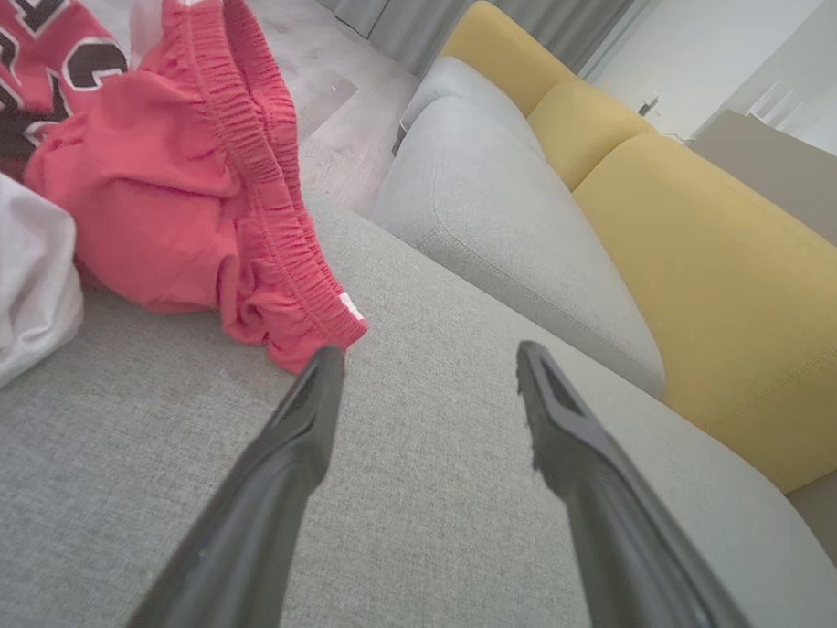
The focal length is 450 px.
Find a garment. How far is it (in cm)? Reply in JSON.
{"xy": [164, 164], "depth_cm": 17.2}
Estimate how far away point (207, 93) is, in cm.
17.5
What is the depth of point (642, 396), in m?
0.542
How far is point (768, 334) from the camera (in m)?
0.746
